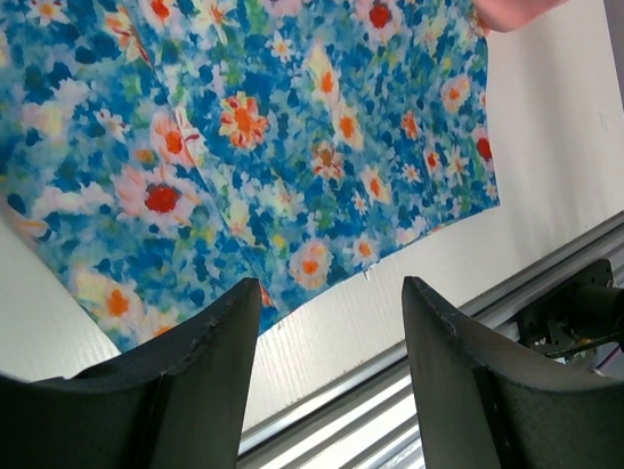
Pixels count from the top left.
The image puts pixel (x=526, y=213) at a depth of 0.495 m.
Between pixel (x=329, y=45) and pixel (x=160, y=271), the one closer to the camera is pixel (x=160, y=271).
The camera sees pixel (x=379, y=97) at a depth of 0.385 m.
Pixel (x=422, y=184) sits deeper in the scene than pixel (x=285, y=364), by 0.065 m.
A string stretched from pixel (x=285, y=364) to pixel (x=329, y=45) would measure 0.248 m.
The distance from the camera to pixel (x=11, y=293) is 0.252 m.
